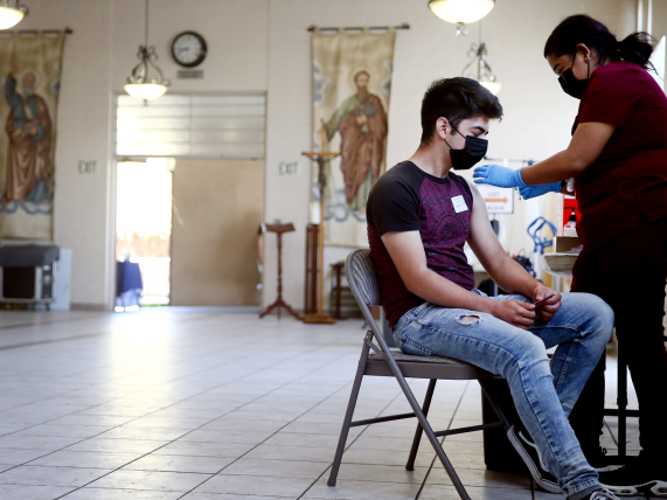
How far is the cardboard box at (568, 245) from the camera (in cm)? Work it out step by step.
Edge pixels: (554, 243), (581, 243)
Physical span ≈ 9.0 cm
Span in the image = 581 − 554 = 27 px
Focal length ≈ 760 px
Distance = focal length × physical span / span in the image = 760 × 9.0 / 27 = 253.3 cm
